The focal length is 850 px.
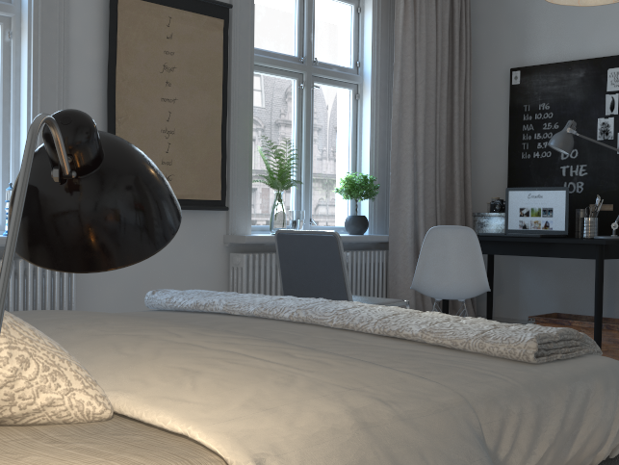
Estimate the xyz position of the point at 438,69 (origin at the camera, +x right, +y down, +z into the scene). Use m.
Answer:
(0.87, -1.10, 5.76)

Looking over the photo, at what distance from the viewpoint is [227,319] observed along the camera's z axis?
242cm

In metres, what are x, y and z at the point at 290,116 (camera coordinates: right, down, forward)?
(-0.12, -0.71, 5.29)

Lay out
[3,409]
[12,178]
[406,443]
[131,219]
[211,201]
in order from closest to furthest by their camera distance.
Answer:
[131,219] → [3,409] → [406,443] → [12,178] → [211,201]

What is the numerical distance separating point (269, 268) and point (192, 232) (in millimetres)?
497

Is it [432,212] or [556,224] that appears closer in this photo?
[556,224]

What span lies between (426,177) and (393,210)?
0.38 m

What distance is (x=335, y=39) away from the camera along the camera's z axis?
5.56 metres

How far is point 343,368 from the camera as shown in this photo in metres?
1.59

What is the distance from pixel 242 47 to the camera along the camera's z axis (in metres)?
4.81

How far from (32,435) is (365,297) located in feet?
10.2

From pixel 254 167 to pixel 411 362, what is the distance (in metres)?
3.37

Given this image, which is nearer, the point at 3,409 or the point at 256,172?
the point at 3,409

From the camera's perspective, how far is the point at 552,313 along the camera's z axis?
209 inches

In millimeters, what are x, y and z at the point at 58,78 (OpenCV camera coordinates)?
(-1168, -716, 4002)

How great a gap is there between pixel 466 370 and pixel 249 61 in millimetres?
3384

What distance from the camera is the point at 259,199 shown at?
201 inches

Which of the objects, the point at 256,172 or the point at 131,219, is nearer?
the point at 131,219

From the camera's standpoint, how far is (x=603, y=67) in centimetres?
539

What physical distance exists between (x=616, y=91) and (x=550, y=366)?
3.91 meters

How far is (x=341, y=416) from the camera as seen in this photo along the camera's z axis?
1.33 meters

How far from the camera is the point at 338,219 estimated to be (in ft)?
18.4

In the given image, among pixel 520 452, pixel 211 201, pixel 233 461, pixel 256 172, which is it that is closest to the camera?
pixel 233 461
